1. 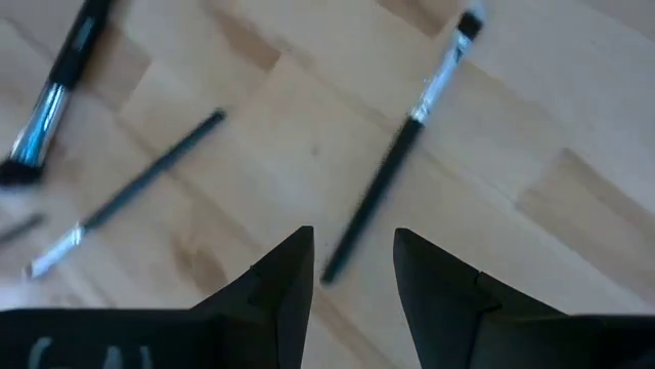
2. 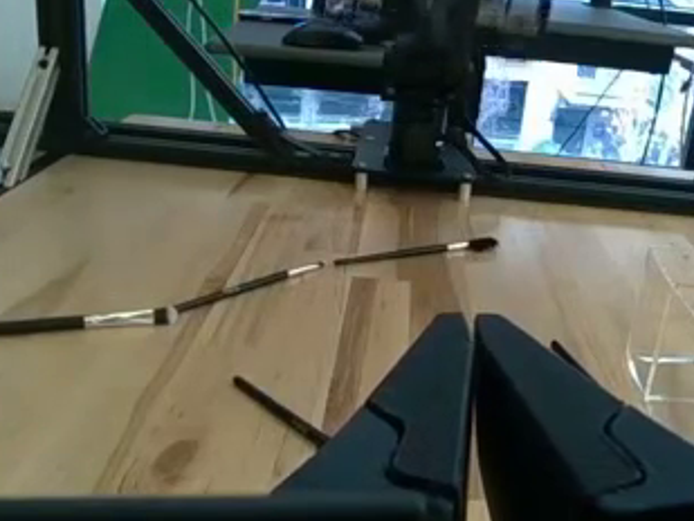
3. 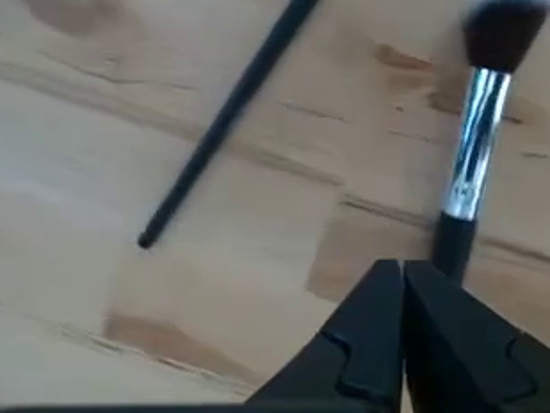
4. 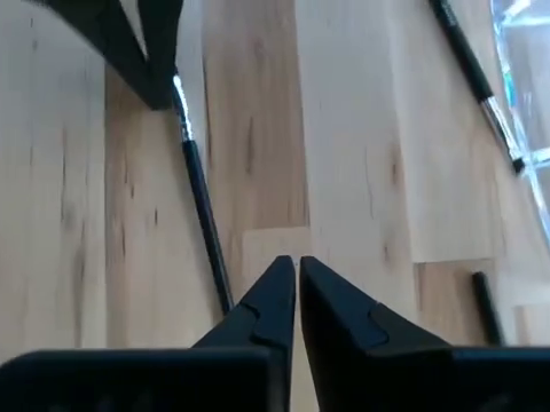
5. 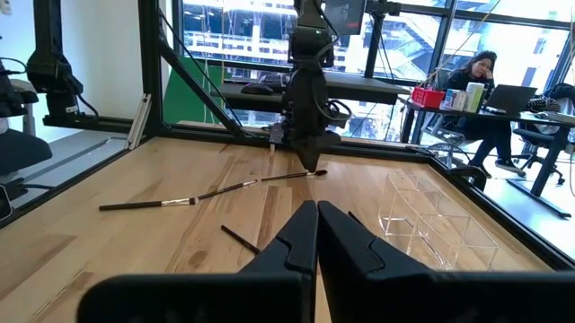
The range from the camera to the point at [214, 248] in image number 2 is 584 millimetres.
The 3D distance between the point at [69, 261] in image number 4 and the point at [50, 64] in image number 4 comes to 89 millimetres.
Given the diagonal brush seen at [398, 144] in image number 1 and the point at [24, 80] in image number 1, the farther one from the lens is the point at [24, 80] in image number 1.
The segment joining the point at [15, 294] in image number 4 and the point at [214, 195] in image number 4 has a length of 91 millimetres.
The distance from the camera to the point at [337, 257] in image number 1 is 151 millimetres.
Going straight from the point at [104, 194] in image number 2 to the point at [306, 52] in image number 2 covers 499 millimetres.
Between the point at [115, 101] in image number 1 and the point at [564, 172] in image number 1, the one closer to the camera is the point at [564, 172] in image number 1.
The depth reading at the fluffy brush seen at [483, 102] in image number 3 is 164 millimetres.
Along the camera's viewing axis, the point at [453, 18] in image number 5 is 3194 millimetres out.
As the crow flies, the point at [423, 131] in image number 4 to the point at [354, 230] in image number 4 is 57 millimetres.
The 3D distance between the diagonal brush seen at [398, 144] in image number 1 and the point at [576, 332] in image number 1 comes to 114 millimetres.
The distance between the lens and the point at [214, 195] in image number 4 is 161 millimetres.
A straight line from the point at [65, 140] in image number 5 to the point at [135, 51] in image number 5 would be 1121 millimetres long.
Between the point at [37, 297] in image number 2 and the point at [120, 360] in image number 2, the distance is 98 millimetres.
